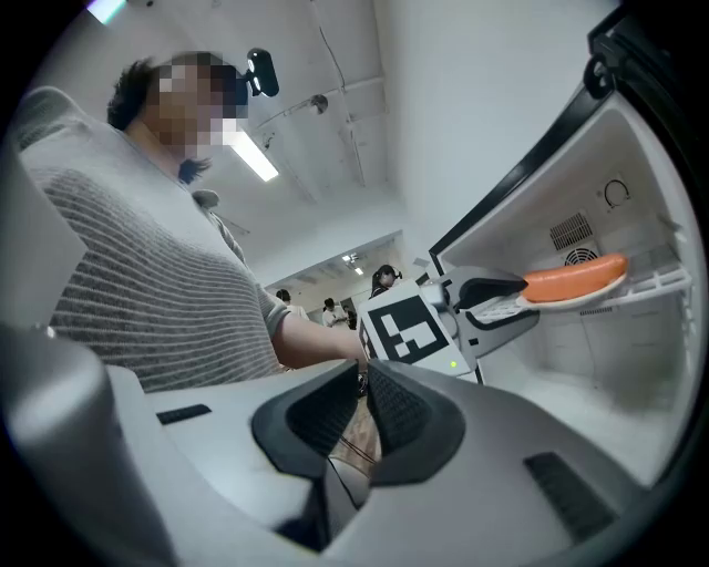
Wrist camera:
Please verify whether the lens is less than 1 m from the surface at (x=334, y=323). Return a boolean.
false
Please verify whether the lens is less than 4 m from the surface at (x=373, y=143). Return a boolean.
true
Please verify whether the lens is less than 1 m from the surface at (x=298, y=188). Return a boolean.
false
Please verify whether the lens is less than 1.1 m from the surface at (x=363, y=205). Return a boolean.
false
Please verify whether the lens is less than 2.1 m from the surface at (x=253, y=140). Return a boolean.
true
